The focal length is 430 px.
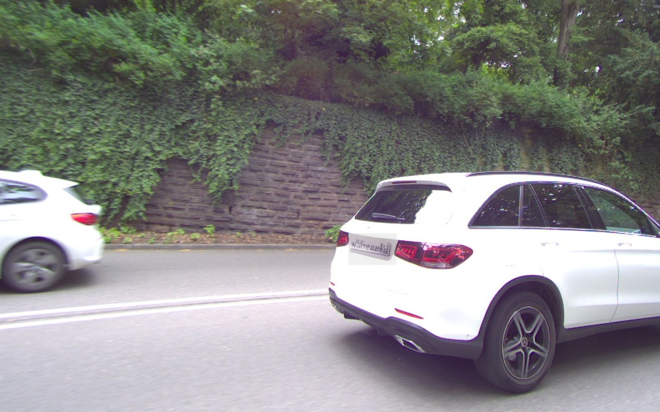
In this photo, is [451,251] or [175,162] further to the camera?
[175,162]

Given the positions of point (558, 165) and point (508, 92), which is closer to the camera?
point (508, 92)

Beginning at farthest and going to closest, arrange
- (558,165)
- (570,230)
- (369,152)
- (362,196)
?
(558,165), (369,152), (570,230), (362,196)

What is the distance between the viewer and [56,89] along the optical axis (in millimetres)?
9203

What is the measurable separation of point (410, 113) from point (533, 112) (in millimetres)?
4137

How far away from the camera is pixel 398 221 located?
2.90 m

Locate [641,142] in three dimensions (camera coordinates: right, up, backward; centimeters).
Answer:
(1240, 246, -1691)

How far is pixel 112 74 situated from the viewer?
31.8ft

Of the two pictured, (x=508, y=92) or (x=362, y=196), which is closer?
(x=362, y=196)

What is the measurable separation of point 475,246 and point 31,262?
5.21 m

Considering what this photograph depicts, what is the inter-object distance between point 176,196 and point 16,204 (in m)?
5.09

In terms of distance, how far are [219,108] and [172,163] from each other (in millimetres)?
1752

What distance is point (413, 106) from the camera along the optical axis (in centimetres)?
1403

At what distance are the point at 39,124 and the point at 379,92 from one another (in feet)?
27.8

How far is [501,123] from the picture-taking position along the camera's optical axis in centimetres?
1422

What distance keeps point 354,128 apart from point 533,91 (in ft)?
20.9

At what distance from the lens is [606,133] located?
15819 millimetres

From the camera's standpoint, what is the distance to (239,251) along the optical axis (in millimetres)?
9153

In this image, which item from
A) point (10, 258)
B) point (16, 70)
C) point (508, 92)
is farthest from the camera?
point (508, 92)

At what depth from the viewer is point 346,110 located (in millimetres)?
12030

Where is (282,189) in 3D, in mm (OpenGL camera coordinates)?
(-1266, 414, -11483)

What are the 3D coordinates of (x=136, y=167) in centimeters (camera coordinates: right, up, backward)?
(-442, 85, -980)

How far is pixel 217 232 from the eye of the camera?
10.4 metres
